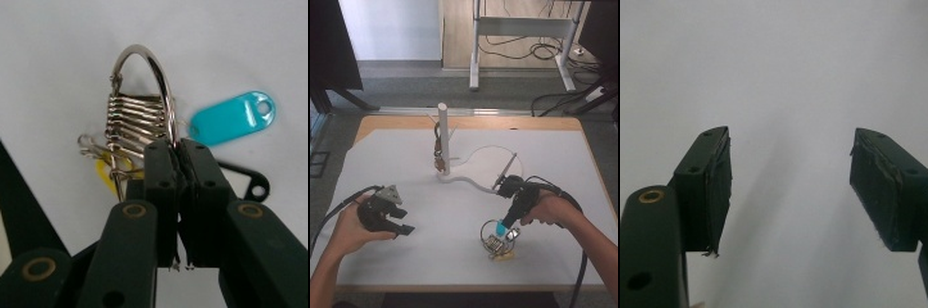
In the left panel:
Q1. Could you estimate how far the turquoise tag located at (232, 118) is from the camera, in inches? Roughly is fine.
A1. Around 6 inches

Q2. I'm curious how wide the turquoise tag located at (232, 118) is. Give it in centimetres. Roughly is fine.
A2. Around 2 centimetres

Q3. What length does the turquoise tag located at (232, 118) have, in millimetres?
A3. Around 47 millimetres

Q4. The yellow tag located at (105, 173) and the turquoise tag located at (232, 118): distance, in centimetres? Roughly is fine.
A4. Around 9 centimetres

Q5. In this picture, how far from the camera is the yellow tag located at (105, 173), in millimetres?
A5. Around 187 millimetres

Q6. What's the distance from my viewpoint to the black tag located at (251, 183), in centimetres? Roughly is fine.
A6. Around 17 centimetres

